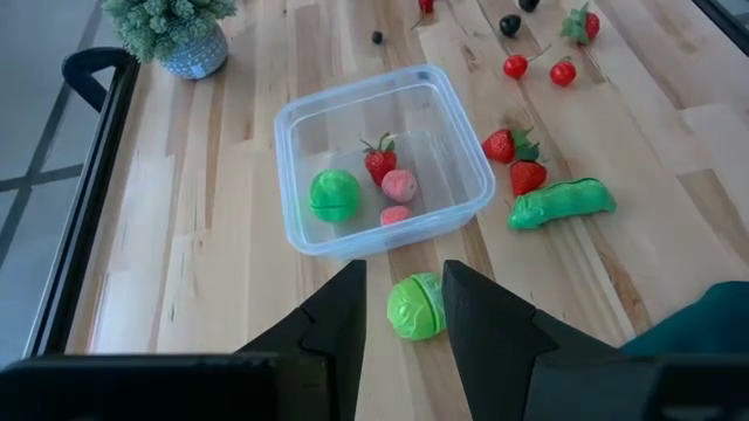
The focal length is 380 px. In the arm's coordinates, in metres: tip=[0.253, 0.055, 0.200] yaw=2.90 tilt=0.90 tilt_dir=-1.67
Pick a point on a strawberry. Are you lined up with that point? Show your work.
Strawberry: pixel (379, 160)
Going straight down, the gripper lands at: (443, 381)
Offset right in the picture ≈ -0.040 m
Offset up in the picture ≈ 0.189 m
Picture right, in the arm's axes = (cos(yaw), sin(yaw)) = (cos(2.90), sin(2.90)) = (-0.971, 0.239)
Picture up, in the arm's axes = (-sin(yaw), cos(yaw)) = (-0.239, -0.971)
Move = offset right × picture right + offset up × picture up = -0.040 × (-0.971, 0.239) + 0.189 × (-0.239, -0.971) = (-0.006, -0.193) m
New position = tip + move = (0.253, 0.055) + (-0.006, -0.193) = (0.247, -0.138) m
Distance to move = √((-0.006)² + (-0.193)²) = 0.193 m
Lined up (within 0.02 m)? 0.193 ≥ 0.02, so no
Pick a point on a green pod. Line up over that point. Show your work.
Green pod: pixel (559, 201)
Going straight down, the gripper lands at: (443, 381)
Offset right in the picture ≈ 0.112 m
Offset up in the picture ≈ 0.135 m
Picture right, in the arm's axes = (cos(yaw), sin(yaw)) = (cos(2.90), sin(2.90)) = (-0.971, 0.239)
Picture up, in the arm's axes = (-sin(yaw), cos(yaw)) = (-0.239, -0.971)
Move = offset right × picture right + offset up × picture up = 0.112 × (-0.971, 0.239) + 0.135 × (-0.239, -0.971) = (-0.141, -0.104) m
New position = tip + move = (0.253, 0.055) + (-0.141, -0.104) = (0.112, -0.049) m
Distance to move = √((-0.141)² + (-0.104)²) = 0.175 m
Lined up before the move (within 0.02 m)? 0.175 ≥ 0.02, so no
